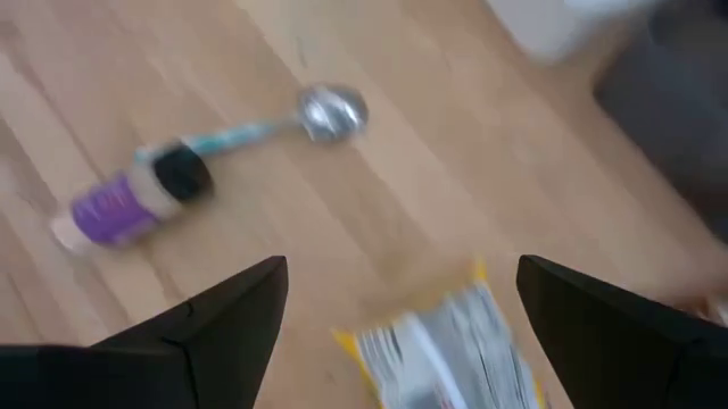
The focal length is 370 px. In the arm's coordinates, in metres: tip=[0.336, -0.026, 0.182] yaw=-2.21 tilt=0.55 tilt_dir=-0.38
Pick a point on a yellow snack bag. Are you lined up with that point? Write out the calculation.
Yellow snack bag: pixel (443, 352)
Going straight down, the gripper lands at: (416, 271)
Error right in the image ≈ 0.017 m
Error up in the image ≈ -0.051 m
Image right, in the arm's axes = (cos(yaw), sin(yaw)) = (cos(-2.21), sin(-2.21)) = (-0.597, -0.803)
Image up, in the arm's axes = (-sin(yaw), cos(yaw)) = (0.803, -0.597)
Move = error right × image right + error up × image up = 0.017 × (-0.597, -0.803) + (-0.051) × (0.803, -0.597) = (-0.051, 0.017) m
New position = tip + move = (0.336, -0.026) + (-0.051, 0.017) = (0.285, -0.009) m
Distance to move = √((-0.051)² + 0.017²) = 0.054 m
Lined up (within 0.02 m)? 0.054 ≥ 0.02, so no
